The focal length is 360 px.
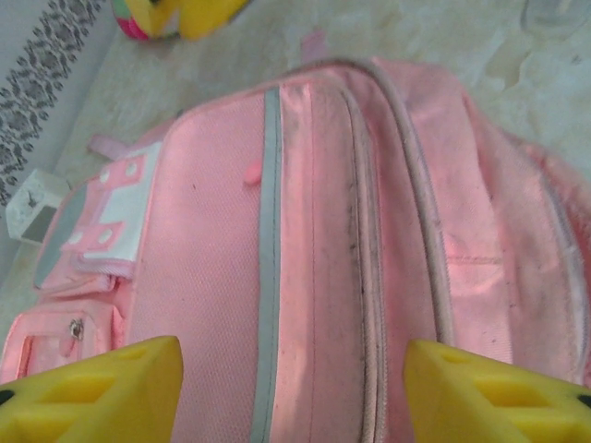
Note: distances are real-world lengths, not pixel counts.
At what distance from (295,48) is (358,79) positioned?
9.64 inches

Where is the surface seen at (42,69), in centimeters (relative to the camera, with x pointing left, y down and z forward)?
(39.8, -25.1, 58.1)

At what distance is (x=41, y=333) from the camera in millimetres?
268

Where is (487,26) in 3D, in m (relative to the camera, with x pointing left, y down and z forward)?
(-0.162, -0.163, 0.294)

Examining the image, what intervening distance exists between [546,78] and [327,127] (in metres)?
0.190

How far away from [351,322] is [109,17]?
77.5cm

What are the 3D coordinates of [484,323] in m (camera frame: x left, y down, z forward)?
(-0.077, 0.039, 0.142)

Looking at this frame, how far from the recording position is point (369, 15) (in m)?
0.366

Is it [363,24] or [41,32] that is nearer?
[363,24]

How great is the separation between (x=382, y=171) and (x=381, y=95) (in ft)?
0.136

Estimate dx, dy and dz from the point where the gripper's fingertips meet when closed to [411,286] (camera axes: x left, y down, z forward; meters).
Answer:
(-0.047, -0.010, 0.047)

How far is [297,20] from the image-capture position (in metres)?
0.420

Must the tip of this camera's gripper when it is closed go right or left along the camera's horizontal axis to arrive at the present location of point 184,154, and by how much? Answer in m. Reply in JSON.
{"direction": "left", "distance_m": 0.066}

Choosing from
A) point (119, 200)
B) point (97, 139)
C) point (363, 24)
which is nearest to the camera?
point (119, 200)

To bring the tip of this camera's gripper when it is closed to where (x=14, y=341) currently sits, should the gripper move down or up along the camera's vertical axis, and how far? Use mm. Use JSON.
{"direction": "down", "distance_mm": 60}

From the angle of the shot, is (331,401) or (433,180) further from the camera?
(433,180)

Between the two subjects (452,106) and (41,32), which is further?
(41,32)

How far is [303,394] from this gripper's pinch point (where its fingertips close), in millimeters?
54

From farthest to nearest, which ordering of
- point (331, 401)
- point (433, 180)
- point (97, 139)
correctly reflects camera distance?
point (97, 139) > point (433, 180) > point (331, 401)

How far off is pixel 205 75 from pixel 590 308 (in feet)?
1.515

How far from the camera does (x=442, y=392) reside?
0.072m

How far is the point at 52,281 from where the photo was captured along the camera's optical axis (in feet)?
0.918

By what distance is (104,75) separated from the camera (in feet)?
2.059

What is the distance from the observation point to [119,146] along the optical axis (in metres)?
0.508

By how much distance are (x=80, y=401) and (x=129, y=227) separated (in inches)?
7.53

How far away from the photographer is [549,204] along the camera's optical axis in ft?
0.491

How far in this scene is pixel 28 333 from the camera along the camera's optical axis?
0.921 ft
